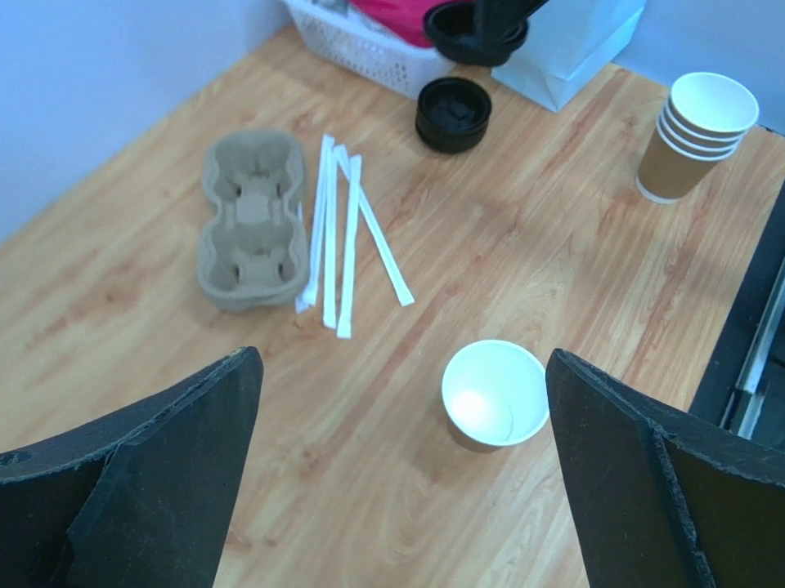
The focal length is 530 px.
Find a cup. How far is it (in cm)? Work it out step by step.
Position in the image: (495, 393)
Endpoints: (488, 340), (500, 447)
Span in pixels = √((500 − 488)² + (447 − 340)²) = 108 px
Real span ≈ 8.9 cm
Distance = focal length × real span / span in pixels = 530 × 8.9 / 108 = 43.7 cm
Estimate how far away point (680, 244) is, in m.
0.618
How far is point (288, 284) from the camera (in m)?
0.498
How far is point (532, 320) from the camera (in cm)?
56.1
